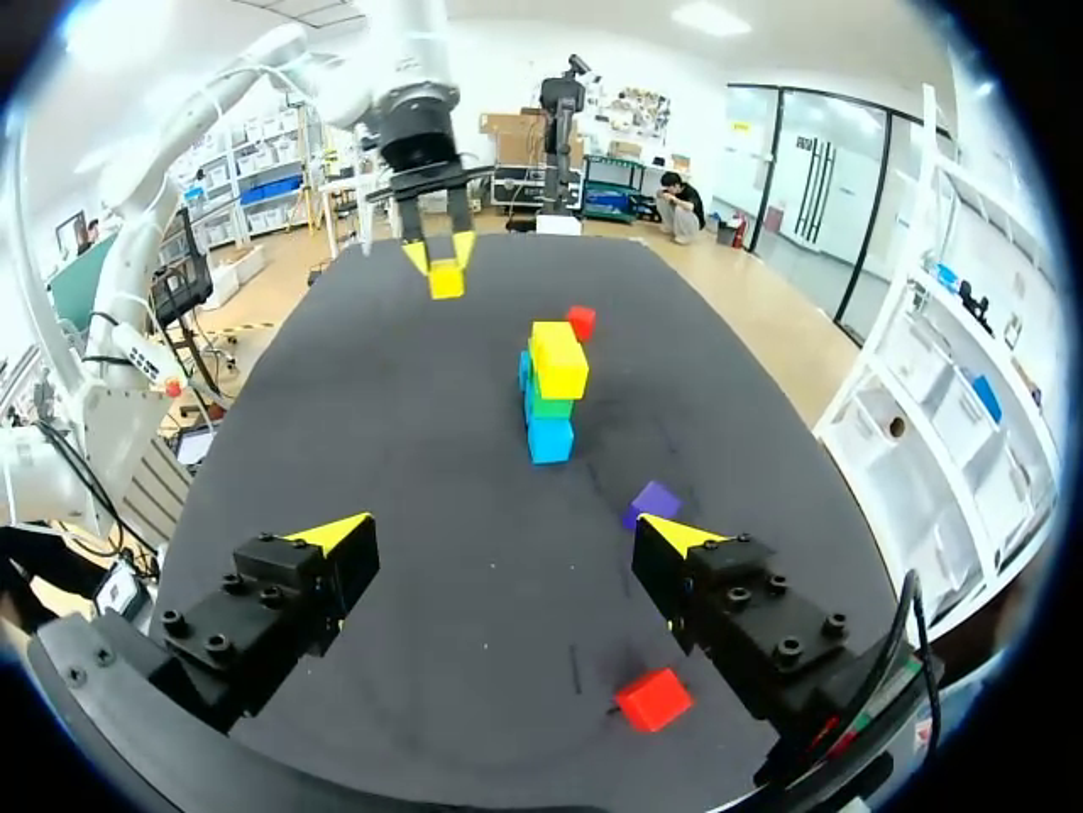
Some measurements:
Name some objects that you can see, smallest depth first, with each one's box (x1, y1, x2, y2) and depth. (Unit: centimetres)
- purple cube: [623, 481, 682, 530]; 23.3 cm
- green block: [528, 371, 574, 420]; 27.5 cm
- blue block: [528, 418, 574, 464]; 27.7 cm
- red cube: [565, 305, 596, 344]; 41.2 cm
- cardboard box: [609, 139, 641, 159]; 361.9 cm

